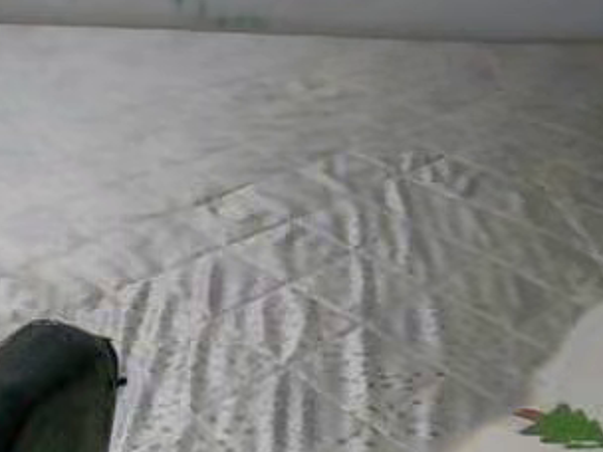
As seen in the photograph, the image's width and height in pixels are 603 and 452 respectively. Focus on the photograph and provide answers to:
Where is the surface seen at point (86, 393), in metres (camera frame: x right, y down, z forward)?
(-0.024, 0.019, 0.090)

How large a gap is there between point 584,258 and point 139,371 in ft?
1.586

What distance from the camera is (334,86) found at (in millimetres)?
1278

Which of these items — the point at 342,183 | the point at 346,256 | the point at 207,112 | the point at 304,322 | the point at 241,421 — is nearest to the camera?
the point at 241,421

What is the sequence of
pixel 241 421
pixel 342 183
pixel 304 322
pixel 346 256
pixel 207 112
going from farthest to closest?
1. pixel 207 112
2. pixel 342 183
3. pixel 346 256
4. pixel 304 322
5. pixel 241 421

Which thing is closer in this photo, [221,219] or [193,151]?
[221,219]

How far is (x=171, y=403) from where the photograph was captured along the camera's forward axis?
0.655 m

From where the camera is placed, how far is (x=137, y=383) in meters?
0.676

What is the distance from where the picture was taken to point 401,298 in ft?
2.602

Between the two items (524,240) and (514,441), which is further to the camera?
(524,240)

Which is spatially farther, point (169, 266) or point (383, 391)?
point (169, 266)

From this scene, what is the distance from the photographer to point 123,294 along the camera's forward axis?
789 mm

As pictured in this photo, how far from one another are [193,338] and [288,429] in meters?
0.145

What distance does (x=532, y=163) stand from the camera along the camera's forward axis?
106.0 centimetres

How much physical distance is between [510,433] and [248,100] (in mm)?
846

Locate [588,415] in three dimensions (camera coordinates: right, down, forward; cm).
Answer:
(16.6, 11.0, 45.8)

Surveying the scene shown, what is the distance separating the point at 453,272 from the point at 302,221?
0.185 m

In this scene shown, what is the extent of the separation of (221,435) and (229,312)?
6.45 inches

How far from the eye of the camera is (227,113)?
1.170 m

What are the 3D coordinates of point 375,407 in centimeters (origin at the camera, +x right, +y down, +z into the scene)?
(6.1, 15.0, 65.6)

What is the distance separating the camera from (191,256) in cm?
84.8

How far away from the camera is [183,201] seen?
949 mm

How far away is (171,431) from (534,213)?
0.522 meters
